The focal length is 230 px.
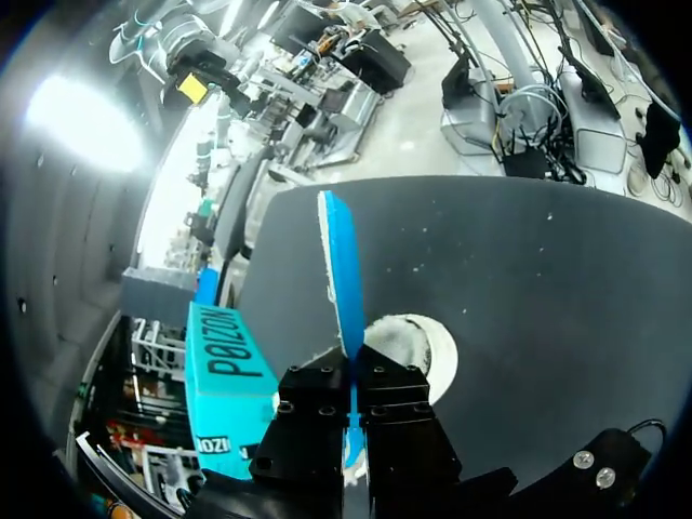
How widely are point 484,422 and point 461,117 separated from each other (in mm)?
970

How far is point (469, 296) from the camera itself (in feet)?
0.569

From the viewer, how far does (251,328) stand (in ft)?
1.687

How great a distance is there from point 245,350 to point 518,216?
0.503 m

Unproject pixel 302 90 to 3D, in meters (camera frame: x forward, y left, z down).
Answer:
(1.561, 0.459, -1.590)

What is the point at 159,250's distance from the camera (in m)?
3.532

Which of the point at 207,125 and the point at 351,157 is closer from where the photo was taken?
the point at 207,125

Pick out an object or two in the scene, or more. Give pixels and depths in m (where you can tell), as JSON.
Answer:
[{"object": "teal shoebox", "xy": [227, 367], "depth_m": 0.336}, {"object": "blue insole", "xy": [345, 277]}]

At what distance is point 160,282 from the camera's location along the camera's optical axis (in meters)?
1.264

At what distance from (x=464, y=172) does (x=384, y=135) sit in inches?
35.64

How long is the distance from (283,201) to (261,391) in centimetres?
44.7

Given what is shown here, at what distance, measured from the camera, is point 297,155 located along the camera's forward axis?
273.7 cm

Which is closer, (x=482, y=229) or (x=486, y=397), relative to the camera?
(x=486, y=397)

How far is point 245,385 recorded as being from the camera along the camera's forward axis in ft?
1.018

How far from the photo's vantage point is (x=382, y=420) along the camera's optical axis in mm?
64

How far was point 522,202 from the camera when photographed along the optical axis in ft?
0.496

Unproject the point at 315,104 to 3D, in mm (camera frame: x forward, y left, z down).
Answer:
(1694, 351, -1500)

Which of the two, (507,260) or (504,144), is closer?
(507,260)
